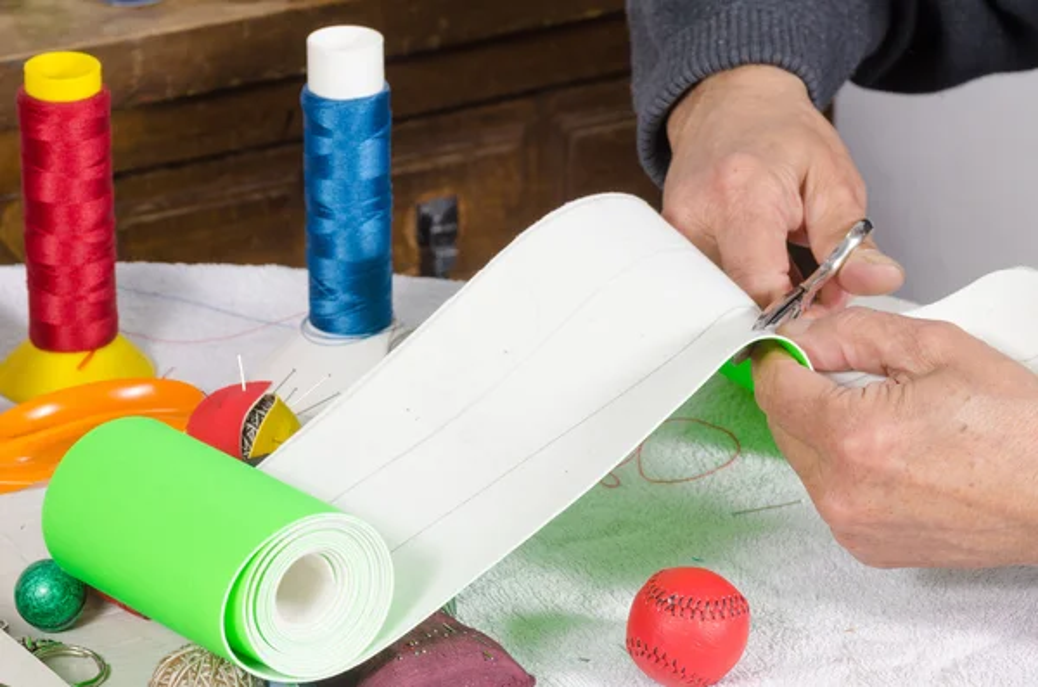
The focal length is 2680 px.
The blue thread spool near <346, 182> less wide than 2cm? Reply YES or NO.
NO
Is the breadth of the green glitter ornament ball near <49, 597> smaller than 7cm? Reply YES or NO.
YES
Find the true width of the white spool cap. Use cm. Roughly is fine. Leave out the unit.
4
Say which is nearer to the lens: the blue thread spool near <346, 182> or the green glitter ornament ball near <49, 597>.
green glitter ornament ball
